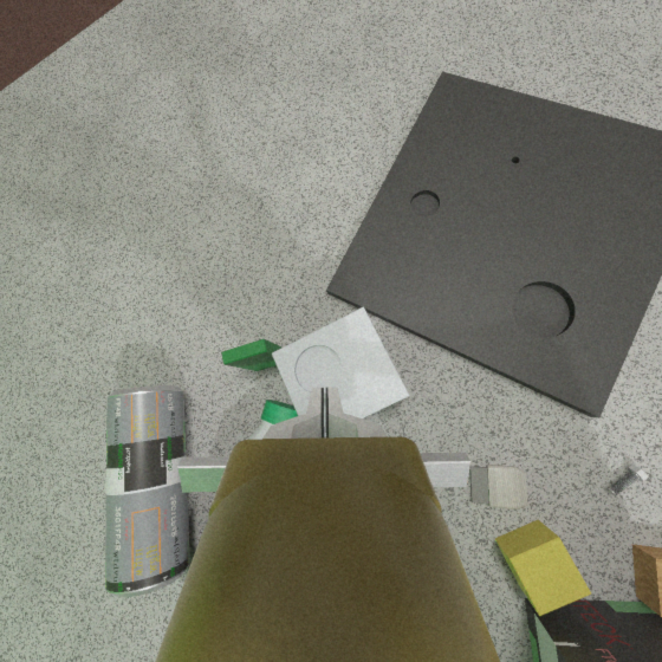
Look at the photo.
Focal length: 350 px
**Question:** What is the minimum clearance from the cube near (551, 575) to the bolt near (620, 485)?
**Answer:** 4.8 cm

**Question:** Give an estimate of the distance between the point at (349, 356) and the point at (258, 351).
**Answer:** 6.2 cm

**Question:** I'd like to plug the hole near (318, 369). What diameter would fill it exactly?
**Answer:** 2.9 cm

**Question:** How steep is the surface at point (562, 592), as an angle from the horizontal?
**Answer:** 0°

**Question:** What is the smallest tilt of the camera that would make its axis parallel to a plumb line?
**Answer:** 15°

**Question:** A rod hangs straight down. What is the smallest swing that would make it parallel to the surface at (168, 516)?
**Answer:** 25°

